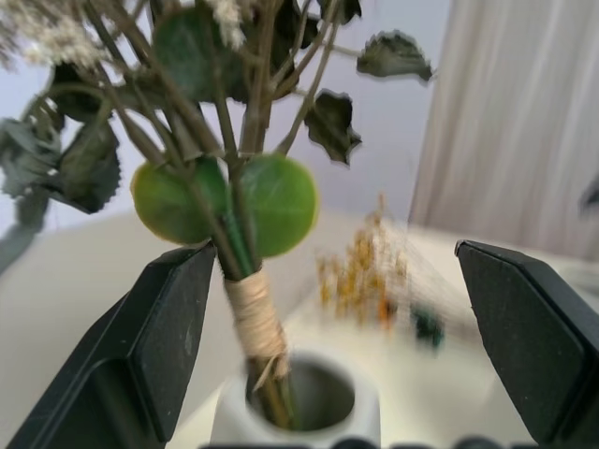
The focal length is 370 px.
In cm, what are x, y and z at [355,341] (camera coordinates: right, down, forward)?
(5.3, 11.1, 35.6)

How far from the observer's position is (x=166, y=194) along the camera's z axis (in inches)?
4.30

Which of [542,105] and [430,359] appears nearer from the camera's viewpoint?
[430,359]

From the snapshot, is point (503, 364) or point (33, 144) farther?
point (33, 144)

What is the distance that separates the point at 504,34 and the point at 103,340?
1366 mm

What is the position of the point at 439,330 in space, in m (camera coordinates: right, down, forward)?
(0.139, 0.104, 0.367)

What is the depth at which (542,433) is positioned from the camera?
6.8 centimetres

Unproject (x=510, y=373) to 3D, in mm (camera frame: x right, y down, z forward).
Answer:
(45, 32, 78)

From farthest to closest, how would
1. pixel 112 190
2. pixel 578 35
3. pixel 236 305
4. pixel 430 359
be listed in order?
pixel 578 35
pixel 430 359
pixel 112 190
pixel 236 305

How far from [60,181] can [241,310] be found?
81mm

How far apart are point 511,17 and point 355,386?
132.6 centimetres

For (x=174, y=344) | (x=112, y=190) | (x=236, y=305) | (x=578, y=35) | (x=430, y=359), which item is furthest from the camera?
(x=578, y=35)

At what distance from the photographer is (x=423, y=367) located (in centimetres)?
33.0

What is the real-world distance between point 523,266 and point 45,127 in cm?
15.0

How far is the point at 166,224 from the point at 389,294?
0.33m

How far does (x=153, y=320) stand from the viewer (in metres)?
0.06

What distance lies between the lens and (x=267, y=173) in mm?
111

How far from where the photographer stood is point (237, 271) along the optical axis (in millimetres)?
111

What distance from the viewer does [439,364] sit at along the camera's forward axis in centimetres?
33.4

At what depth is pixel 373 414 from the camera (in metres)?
0.10

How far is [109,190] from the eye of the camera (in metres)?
0.13

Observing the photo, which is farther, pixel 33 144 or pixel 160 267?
pixel 33 144
